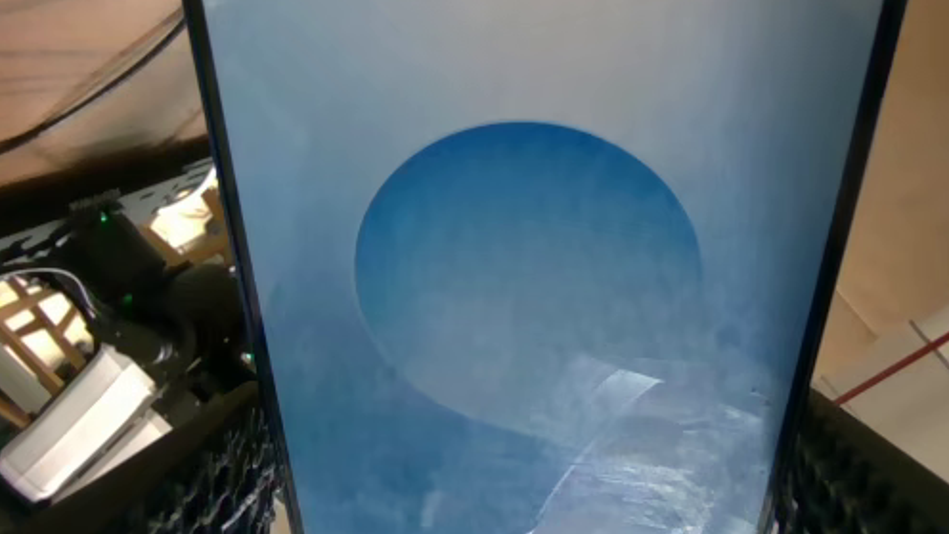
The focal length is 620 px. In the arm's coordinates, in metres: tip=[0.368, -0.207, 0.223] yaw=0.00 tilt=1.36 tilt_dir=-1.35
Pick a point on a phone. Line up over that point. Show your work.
Phone: at (530, 217)
Going straight down, the gripper lands at: (528, 417)
Offset right in the image: about 0.024 m
Offset up in the image: about 0.015 m
Image right, in the arm's axes = (cos(yaw), sin(yaw)) = (cos(0.00), sin(0.00)) = (1.000, 0.000)
Image up, in the arm's axes = (-sin(yaw), cos(yaw)) = (0.000, 1.000)
Move = offset right * image right + offset up * image up = 0.024 * (1.000, 0.000) + 0.015 * (0.000, 1.000) = (0.024, 0.015) m
Target = tip + move = (0.368, -0.207) + (0.024, 0.015) = (0.392, -0.192) m
Length of the move = sqrt(0.024^2 + 0.015^2) = 0.028 m
Lined up already (within 0.02 m)? 0.028 >= 0.02, so no
